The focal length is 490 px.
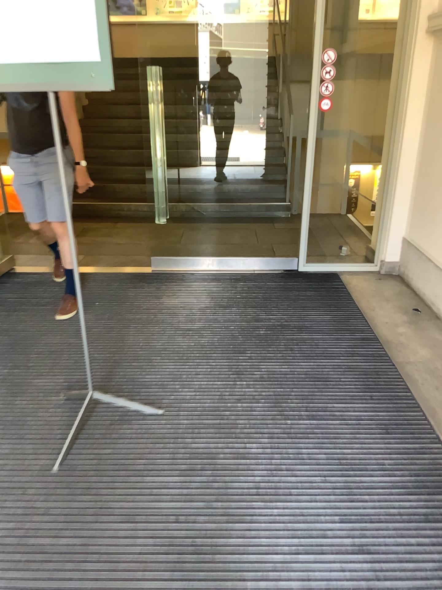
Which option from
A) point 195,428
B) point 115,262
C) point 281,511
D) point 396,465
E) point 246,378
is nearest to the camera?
point 281,511

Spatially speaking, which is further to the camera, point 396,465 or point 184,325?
point 184,325

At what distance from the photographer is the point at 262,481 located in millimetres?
1916

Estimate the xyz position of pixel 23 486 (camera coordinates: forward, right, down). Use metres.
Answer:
(1.90, -0.76, 0.76)

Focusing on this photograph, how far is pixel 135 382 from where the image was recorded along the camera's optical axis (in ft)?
8.36

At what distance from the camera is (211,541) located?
5.48 feet

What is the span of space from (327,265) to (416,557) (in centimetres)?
277

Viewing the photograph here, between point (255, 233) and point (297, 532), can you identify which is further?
point (255, 233)

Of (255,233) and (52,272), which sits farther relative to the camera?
(255,233)

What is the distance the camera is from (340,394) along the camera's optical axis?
246cm

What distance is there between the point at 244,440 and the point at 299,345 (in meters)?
0.92

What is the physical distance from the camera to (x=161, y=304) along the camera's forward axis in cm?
349

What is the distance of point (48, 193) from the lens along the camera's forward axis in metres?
3.22

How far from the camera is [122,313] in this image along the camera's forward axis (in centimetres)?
334

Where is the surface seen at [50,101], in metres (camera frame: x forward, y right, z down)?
(3.00, -1.04, -1.14)

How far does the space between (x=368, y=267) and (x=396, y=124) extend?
113 centimetres

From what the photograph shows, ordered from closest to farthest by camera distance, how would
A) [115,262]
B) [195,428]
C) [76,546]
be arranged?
[76,546] → [195,428] → [115,262]

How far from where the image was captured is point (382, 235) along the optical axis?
3926mm

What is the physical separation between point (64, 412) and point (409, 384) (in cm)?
172

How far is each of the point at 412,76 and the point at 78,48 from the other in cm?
270

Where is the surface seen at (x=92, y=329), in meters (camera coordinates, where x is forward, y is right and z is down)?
(3.10, -0.81, 0.26)

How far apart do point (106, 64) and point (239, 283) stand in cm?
239

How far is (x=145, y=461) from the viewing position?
2.03 meters
